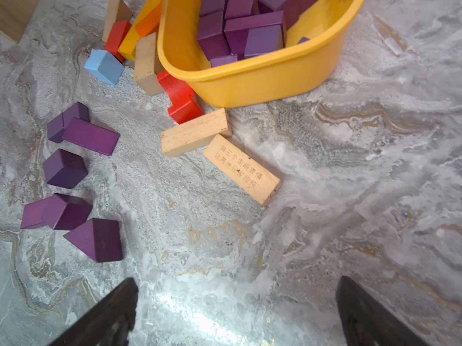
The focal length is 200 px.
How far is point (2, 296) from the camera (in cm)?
24.9
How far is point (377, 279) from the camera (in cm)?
14.0
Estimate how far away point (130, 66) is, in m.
0.293
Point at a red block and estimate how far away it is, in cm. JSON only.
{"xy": [122, 26], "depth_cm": 30.2}
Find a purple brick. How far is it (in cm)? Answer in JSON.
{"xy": [96, 238], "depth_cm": 19.3}
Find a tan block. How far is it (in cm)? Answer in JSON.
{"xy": [248, 174], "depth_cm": 17.5}
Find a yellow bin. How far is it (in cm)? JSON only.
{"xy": [278, 75], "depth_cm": 15.7}
